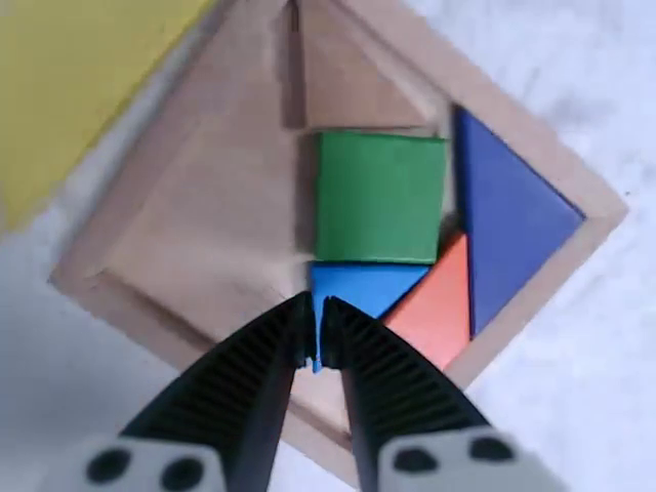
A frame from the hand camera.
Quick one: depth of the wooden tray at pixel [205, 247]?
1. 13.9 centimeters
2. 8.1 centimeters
1

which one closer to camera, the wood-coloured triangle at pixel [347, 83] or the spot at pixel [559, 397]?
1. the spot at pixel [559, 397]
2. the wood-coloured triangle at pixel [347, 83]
2

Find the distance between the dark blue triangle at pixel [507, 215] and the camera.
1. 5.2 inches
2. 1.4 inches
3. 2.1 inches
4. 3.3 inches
1

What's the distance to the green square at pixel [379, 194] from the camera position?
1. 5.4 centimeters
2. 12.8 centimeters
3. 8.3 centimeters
2

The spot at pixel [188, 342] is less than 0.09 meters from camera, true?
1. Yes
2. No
2

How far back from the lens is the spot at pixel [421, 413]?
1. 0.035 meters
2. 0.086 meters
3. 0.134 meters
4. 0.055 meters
2

